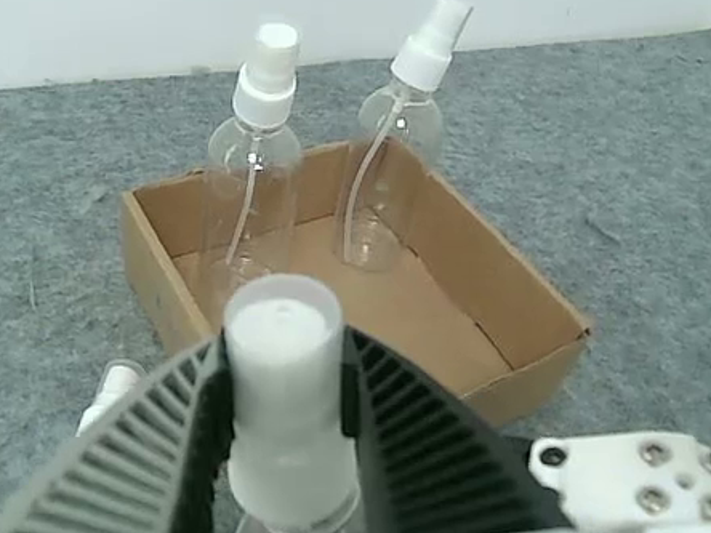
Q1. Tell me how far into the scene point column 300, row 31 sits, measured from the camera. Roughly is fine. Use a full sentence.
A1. The camera sees point column 300, row 31 at a depth of 0.51 meters.

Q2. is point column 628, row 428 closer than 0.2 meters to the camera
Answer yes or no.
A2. No

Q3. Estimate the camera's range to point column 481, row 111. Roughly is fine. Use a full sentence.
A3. The camera's distance to point column 481, row 111 comes out to 0.50 meters.

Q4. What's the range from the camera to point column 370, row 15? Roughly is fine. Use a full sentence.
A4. The distance between the lens and point column 370, row 15 is 0.53 meters.

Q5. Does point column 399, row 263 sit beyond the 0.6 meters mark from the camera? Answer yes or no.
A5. No

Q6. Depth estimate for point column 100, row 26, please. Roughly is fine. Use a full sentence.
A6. Measured from the camera, point column 100, row 26 is 0.43 meters away.

